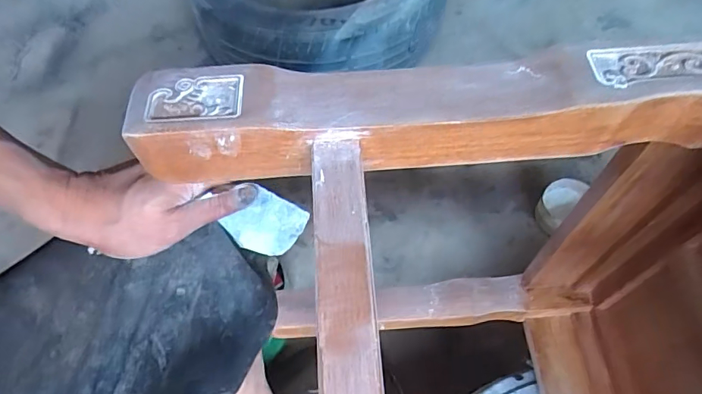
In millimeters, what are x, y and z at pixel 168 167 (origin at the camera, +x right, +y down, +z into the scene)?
(-103, -17, 268)

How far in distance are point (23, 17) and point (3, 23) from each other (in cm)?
6.4

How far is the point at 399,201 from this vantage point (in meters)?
0.893

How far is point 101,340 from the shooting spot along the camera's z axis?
314 millimetres

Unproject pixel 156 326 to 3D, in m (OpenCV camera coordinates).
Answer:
(-0.138, 0.092, 0.338)

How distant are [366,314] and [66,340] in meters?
0.228

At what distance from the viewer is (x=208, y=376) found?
0.416m

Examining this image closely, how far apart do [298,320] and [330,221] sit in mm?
375

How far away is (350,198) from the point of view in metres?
0.238

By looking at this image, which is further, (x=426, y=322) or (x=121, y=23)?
(x=121, y=23)

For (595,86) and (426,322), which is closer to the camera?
(595,86)

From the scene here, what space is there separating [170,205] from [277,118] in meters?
0.128

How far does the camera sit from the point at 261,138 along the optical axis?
0.821 ft

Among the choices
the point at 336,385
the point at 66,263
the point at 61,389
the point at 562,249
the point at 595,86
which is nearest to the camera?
the point at 336,385

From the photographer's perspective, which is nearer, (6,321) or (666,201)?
(6,321)

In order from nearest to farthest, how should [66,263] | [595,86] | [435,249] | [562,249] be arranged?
[595,86] → [66,263] → [562,249] → [435,249]

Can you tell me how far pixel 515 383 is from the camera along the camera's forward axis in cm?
58.5

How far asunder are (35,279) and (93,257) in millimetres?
40

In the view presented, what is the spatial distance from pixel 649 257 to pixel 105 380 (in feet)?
1.557

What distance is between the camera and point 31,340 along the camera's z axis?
12.35 inches

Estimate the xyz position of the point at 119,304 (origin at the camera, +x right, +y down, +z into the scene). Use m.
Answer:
(-0.162, 0.075, 0.332)

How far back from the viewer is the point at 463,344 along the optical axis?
2.441 ft

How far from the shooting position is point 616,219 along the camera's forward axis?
0.431 m
